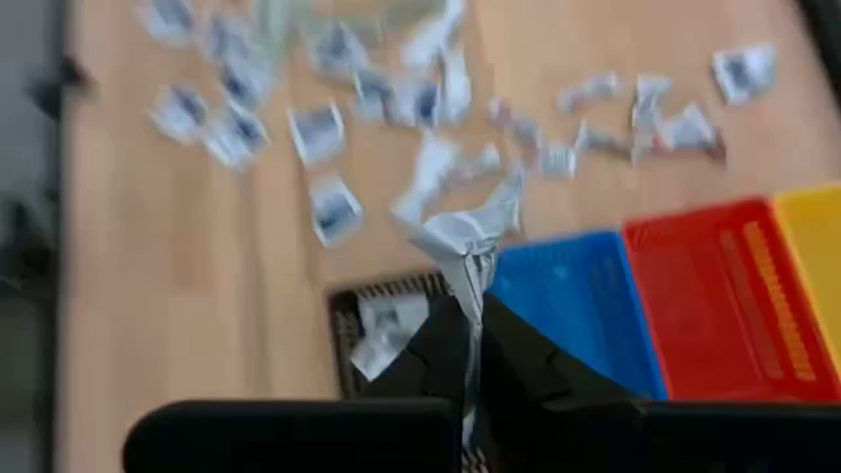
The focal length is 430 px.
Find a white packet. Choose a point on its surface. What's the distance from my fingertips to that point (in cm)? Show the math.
Where the fingertips would meet: at (463, 311), depth ≈ 10.9 cm
White packet: at (743, 66), depth ≈ 39.3 cm
Ahead = object depth - fingertip depth = 39.3 - 10.9 = 28.4 cm
Right of the fingertips ≈ 28.9 cm
Down from the fingertips ≈ -18.0 cm
Distance = √(ahead² + right² + down²) = √(28.4² + 28.9² + (-18.0)²) = 44.3 cm
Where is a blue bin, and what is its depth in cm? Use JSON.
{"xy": [565, 281], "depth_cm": 35.9}
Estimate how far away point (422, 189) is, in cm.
38.3
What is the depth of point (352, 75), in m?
0.413
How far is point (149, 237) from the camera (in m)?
0.391
